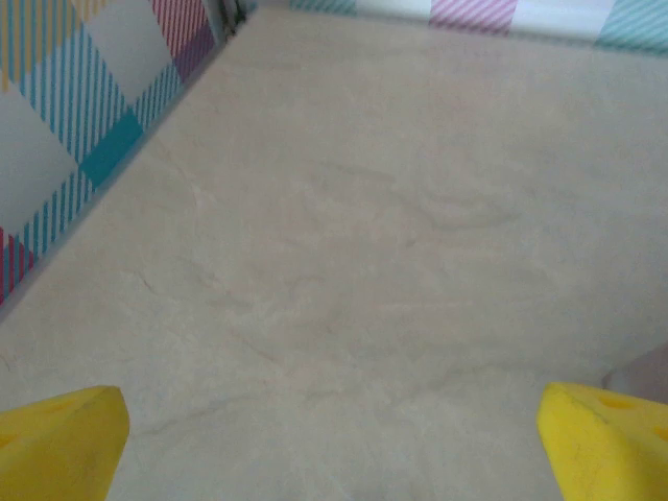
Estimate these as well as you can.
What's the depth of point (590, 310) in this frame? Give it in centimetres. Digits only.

26.2

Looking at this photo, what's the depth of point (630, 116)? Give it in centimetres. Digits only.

35.3

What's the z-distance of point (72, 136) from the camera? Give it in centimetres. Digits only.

36.9

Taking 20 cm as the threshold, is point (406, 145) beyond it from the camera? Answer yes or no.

Yes

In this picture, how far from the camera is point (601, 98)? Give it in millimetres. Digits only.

368

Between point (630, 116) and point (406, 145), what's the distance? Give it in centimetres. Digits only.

19.8

